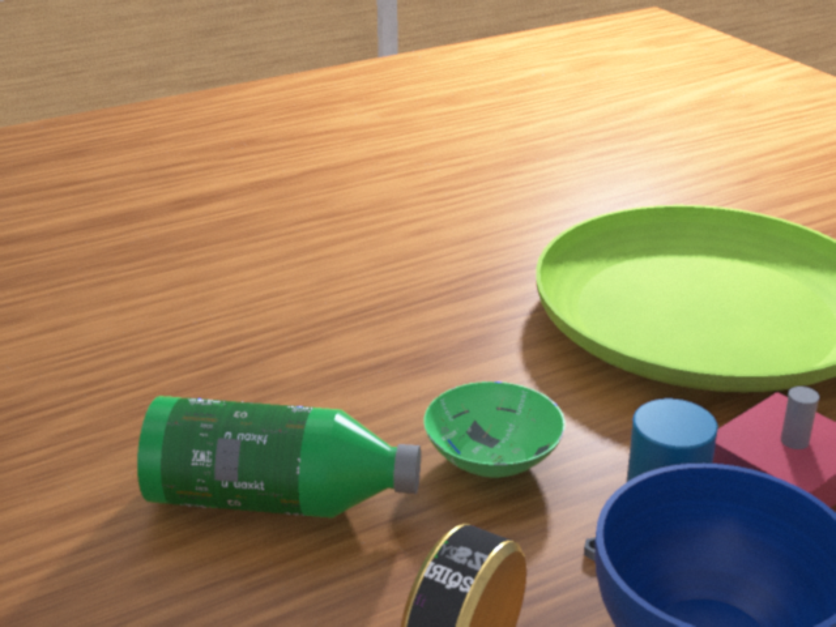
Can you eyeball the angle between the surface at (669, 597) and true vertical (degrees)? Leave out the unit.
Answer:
51
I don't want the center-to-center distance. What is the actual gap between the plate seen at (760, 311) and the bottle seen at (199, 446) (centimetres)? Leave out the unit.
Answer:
18.4
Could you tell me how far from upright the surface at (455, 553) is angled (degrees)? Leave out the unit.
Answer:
83
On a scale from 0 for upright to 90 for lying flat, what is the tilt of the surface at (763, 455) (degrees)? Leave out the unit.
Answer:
90
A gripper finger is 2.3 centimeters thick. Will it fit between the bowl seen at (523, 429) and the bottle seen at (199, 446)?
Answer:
no
